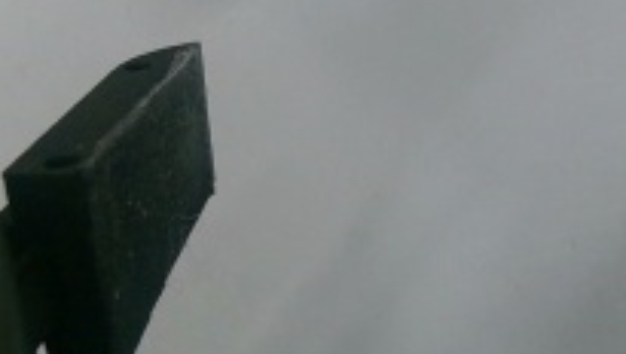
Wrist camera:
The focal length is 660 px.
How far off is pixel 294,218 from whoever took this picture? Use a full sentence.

From the viewpoint of this photo, pixel 294,218 is 19.4 cm away.

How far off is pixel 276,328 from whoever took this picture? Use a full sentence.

From the viewpoint of this photo, pixel 276,328 is 18.9 cm away.

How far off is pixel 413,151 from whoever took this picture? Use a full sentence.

From the viewpoint of this photo, pixel 413,151 is 19.2 cm away.

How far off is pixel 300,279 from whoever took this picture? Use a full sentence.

From the viewpoint of this photo, pixel 300,279 is 19.1 cm away.

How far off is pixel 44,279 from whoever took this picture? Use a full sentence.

From the viewpoint of this photo, pixel 44,279 is 8.0 cm away.

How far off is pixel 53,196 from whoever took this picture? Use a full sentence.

From the viewpoint of this photo, pixel 53,196 is 7.6 cm away.

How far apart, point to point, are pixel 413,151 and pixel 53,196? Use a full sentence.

The straight-line distance between pixel 413,151 and pixel 53,196 is 13.0 cm.

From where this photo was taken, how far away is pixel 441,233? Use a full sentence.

Looking through the camera, pixel 441,233 is about 18.7 cm away.

